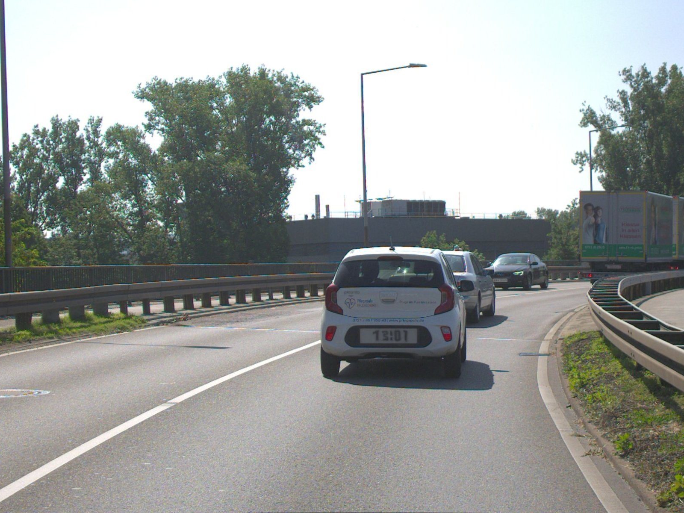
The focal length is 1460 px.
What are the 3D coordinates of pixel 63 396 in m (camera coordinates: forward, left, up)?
(13.85, 2.63, -1.31)

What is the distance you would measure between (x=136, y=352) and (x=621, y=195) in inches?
1447

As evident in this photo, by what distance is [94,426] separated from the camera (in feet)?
38.3

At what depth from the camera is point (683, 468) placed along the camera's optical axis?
880 cm

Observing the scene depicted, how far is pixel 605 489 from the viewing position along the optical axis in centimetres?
890

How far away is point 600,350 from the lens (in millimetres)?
17567

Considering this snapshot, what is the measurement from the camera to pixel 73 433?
1124cm

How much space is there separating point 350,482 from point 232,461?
1206 millimetres

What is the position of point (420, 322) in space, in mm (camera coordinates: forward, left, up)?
(15829, -853, -714)

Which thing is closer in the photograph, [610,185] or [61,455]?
[61,455]

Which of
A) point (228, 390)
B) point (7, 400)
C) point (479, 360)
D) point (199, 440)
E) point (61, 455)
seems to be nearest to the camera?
point (61, 455)

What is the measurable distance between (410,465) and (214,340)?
1223 cm

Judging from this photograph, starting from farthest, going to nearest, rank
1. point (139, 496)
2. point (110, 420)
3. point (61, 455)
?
point (110, 420) > point (61, 455) > point (139, 496)

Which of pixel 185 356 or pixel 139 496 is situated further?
pixel 185 356

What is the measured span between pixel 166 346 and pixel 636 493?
12581mm

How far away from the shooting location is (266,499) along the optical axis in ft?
28.1

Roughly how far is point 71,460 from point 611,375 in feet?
21.4

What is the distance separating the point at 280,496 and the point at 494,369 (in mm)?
9340

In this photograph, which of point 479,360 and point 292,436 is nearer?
point 292,436

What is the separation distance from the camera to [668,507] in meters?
7.95

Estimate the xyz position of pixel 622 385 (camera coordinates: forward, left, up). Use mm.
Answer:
(13495, -2590, -1180)

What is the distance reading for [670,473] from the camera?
28.9 ft

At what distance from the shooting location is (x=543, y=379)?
53.5 ft
